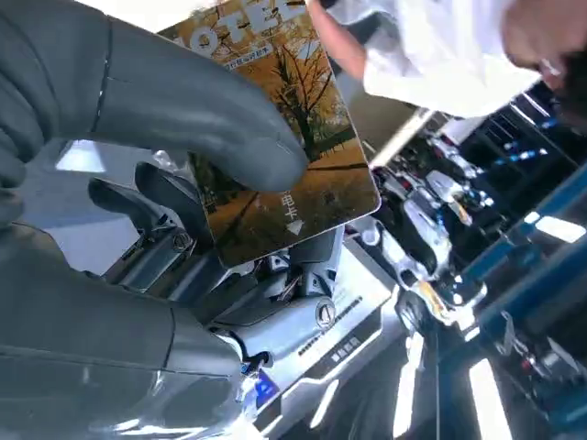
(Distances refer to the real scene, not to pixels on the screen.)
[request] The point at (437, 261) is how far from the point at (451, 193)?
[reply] 226.2 cm
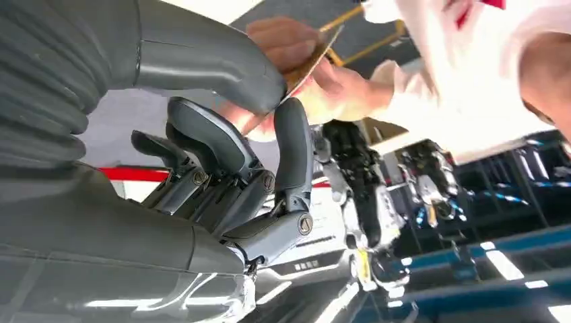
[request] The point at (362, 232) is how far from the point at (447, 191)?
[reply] 242.1 cm
